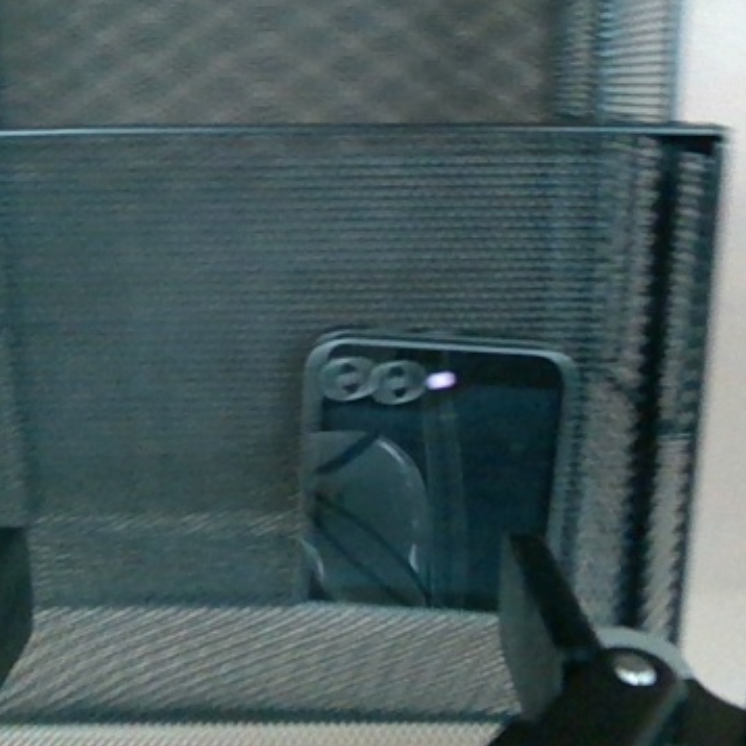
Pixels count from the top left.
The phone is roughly 73 mm across.
